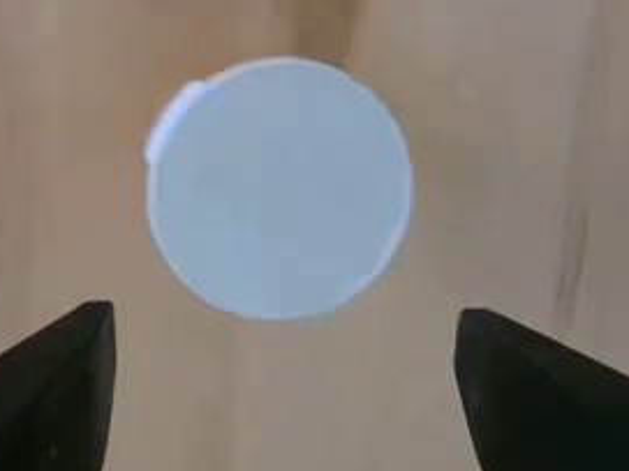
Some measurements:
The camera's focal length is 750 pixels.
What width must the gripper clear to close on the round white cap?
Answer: 0.045 metres.
